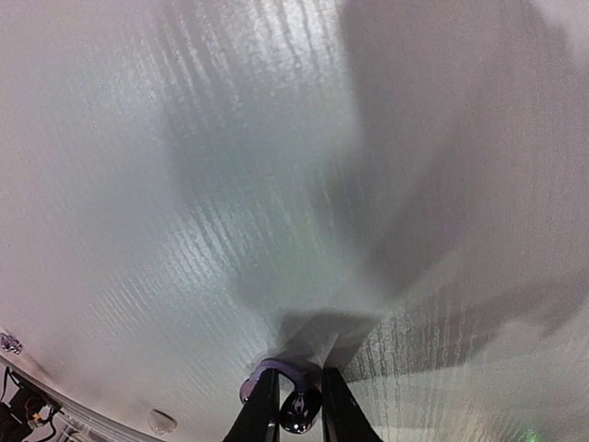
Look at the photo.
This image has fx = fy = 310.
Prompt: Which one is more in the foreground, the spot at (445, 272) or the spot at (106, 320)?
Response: Between the spot at (445, 272) and the spot at (106, 320), the one more in the foreground is the spot at (445, 272).

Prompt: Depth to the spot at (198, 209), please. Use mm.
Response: In this image, the depth of the spot at (198, 209) is roughly 70 mm.

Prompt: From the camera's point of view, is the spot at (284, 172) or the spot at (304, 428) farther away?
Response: From the camera's viewpoint, the farther of the spot at (304, 428) and the spot at (284, 172) is the spot at (304, 428).

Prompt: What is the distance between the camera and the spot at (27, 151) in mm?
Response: Looking through the camera, the spot at (27, 151) is about 76 mm away.

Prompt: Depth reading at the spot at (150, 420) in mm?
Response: Measured from the camera, the spot at (150, 420) is 167 mm away.

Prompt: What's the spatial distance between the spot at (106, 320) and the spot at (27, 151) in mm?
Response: Going straight from the spot at (106, 320) to the spot at (27, 151) covers 77 mm.

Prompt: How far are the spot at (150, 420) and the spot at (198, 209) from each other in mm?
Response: The Euclidean distance from the spot at (150, 420) to the spot at (198, 209) measures 184 mm.

